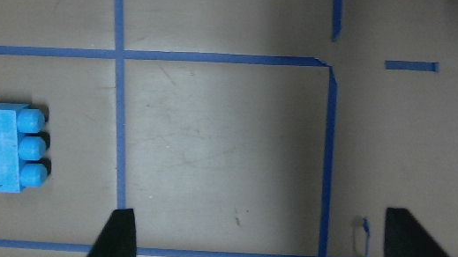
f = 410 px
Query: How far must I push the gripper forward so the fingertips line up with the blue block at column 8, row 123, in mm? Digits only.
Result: 279
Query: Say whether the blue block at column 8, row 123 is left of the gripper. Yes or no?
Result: yes
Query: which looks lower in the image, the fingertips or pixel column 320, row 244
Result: pixel column 320, row 244
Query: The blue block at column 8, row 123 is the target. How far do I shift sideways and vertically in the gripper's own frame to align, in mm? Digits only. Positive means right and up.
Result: (-256, -34)
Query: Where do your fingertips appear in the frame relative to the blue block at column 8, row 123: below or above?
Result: below
